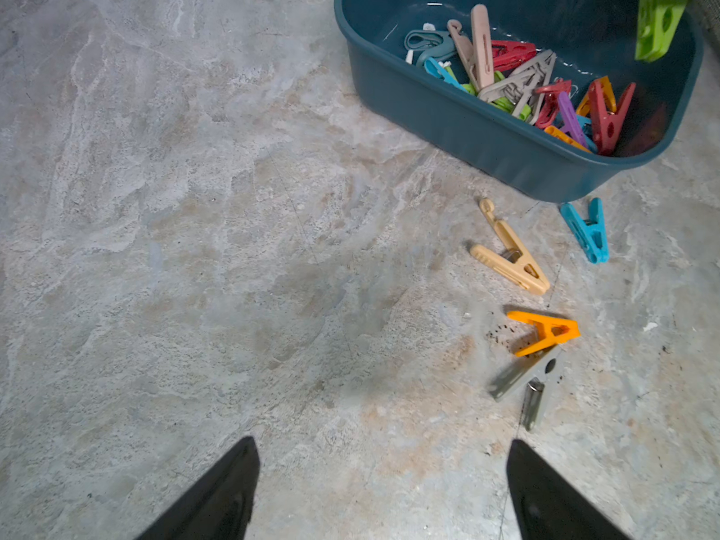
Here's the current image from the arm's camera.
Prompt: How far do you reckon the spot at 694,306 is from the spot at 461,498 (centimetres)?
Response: 21.4 cm

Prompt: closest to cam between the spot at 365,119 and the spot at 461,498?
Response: the spot at 461,498

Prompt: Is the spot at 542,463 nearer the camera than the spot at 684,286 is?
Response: yes

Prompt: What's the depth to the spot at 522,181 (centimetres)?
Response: 22.1 cm

